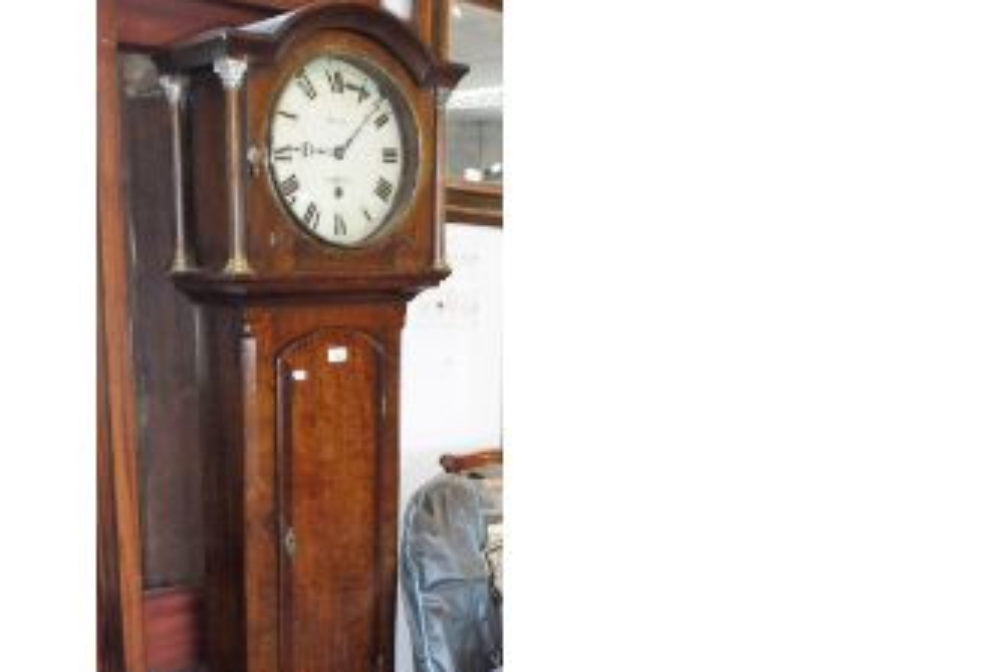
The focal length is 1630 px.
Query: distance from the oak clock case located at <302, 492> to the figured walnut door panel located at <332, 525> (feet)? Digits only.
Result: 0.3
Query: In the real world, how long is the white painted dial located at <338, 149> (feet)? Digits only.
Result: 1.1
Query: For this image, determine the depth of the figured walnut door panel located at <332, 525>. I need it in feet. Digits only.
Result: 9.7
